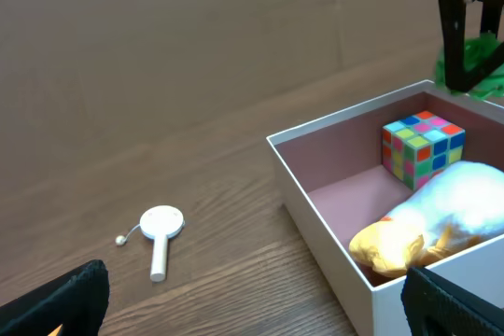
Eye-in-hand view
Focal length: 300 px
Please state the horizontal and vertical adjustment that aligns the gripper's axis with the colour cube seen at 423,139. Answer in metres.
Right 0.166 metres and down 0.034 metres.
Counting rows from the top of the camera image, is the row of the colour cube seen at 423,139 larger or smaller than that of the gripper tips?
Smaller.
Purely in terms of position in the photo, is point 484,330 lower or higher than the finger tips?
Lower.
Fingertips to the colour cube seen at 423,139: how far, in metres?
~0.273 metres.
